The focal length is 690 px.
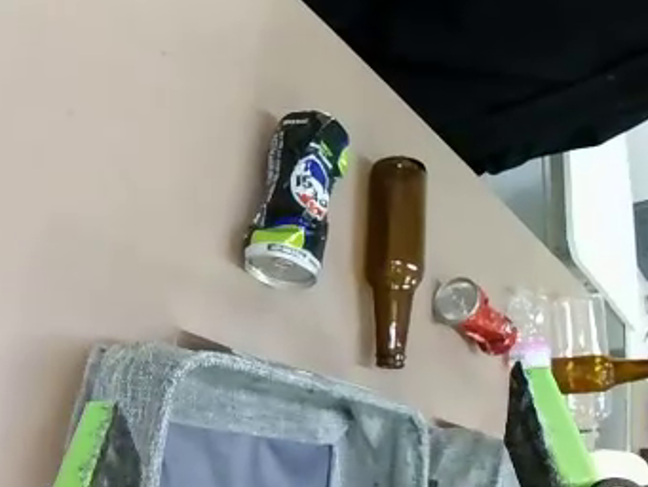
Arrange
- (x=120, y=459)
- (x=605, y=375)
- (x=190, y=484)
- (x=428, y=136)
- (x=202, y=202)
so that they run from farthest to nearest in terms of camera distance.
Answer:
(x=605, y=375) → (x=428, y=136) → (x=202, y=202) → (x=190, y=484) → (x=120, y=459)

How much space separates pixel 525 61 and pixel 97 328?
1.901 ft

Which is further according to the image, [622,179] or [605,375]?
[622,179]

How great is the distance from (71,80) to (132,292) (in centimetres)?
13.7

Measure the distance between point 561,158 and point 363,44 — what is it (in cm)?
67.3

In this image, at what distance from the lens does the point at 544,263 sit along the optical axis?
105.1cm

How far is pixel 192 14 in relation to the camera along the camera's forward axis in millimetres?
493

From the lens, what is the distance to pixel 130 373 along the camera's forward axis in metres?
0.34

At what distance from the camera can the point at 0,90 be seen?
35.6 cm

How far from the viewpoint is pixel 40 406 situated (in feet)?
1.15

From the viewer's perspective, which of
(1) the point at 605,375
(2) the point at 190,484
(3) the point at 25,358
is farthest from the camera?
(1) the point at 605,375

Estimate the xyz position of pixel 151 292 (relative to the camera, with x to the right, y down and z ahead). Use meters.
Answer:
(-0.110, 0.031, 0.429)

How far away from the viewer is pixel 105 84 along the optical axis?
0.42m

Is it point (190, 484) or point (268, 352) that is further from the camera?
point (268, 352)

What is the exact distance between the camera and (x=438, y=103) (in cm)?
82.9

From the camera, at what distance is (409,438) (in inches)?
21.02

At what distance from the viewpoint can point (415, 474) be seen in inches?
20.64

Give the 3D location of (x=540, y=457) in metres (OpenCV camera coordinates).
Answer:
(0.038, 0.037, 0.112)

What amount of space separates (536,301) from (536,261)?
0.07 meters

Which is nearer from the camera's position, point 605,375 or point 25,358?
point 25,358

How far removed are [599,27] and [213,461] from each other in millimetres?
609

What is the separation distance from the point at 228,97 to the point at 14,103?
18.7 centimetres

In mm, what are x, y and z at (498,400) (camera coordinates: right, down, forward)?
(224, 201, 846)
